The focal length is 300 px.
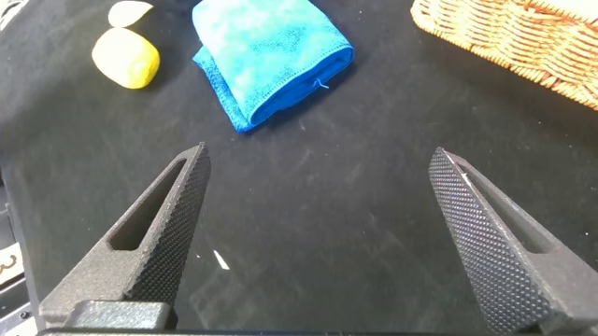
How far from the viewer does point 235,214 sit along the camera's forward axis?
0.269 metres

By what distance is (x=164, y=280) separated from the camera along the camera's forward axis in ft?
0.289

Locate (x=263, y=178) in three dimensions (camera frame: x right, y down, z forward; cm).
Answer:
(-2.9, 0.7, 27.0)

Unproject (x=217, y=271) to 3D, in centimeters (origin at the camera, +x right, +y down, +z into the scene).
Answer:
(-6.8, 8.6, 25.8)

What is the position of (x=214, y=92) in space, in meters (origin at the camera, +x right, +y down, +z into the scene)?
(-0.088, -0.084, 0.326)

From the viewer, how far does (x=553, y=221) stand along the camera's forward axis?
0.188m

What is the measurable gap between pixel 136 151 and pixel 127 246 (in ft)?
0.951

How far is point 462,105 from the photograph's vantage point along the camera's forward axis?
0.230 metres

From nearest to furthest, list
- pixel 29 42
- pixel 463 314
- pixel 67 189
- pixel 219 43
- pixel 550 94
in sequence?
pixel 463 314 → pixel 550 94 → pixel 219 43 → pixel 67 189 → pixel 29 42

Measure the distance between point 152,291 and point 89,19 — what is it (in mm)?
558

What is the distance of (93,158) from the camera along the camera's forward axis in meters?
0.365

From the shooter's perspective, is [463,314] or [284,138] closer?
[463,314]

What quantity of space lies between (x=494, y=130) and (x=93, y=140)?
42.6 centimetres

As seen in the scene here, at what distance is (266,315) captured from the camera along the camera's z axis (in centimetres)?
23.1

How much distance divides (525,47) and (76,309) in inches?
10.58

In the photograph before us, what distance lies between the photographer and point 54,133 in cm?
41.1

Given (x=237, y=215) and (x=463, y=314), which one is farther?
(x=237, y=215)

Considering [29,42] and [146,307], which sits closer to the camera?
[146,307]

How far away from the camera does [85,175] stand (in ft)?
1.184

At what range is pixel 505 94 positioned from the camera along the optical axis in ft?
0.727

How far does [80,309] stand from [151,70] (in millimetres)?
345

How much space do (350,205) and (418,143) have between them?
7.1 centimetres

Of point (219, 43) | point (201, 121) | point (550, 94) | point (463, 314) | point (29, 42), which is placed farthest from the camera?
point (29, 42)
